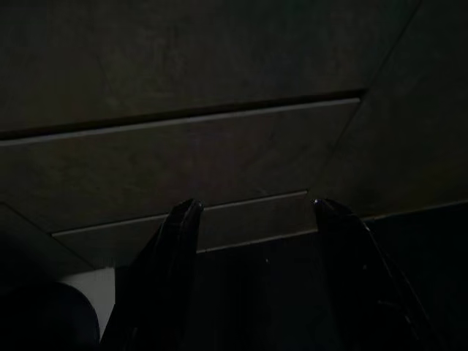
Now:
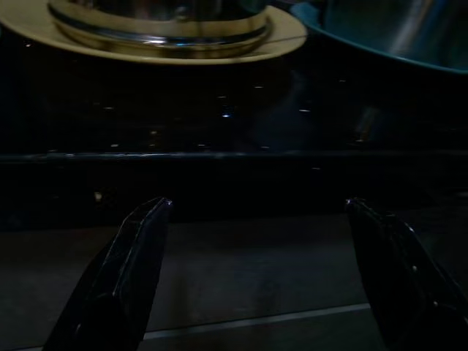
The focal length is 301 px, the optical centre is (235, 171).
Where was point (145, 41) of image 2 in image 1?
out of view
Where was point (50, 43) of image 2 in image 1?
out of view
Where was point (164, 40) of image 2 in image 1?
out of view
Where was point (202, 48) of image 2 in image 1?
out of view
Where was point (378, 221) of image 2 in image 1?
on the gripper
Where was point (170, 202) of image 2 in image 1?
on the gripper
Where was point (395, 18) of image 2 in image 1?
out of view
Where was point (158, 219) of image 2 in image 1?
on the gripper
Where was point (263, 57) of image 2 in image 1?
out of view
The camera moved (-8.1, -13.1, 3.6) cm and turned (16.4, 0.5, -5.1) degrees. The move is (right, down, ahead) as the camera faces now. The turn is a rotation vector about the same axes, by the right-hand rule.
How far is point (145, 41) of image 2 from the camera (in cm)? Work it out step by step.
Match in image 1: out of view, so can't triangulate
Depth by eye ≈ 17.9 cm
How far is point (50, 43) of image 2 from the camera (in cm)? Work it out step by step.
Match in image 1: out of view, so can't triangulate
Depth by eye ≈ 16.5 cm
